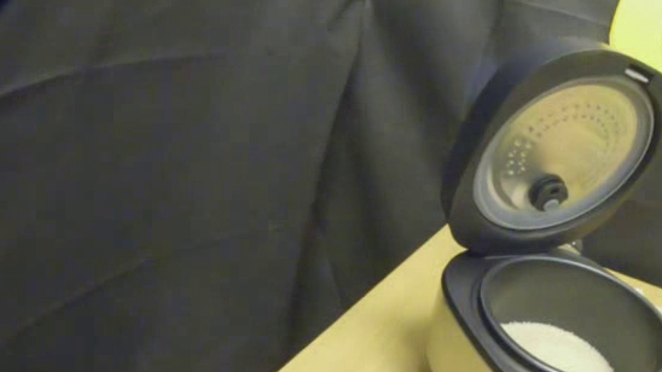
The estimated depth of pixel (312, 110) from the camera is 899 mm.
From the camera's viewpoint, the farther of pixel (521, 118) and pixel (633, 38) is pixel (633, 38).
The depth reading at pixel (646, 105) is 282 mm.
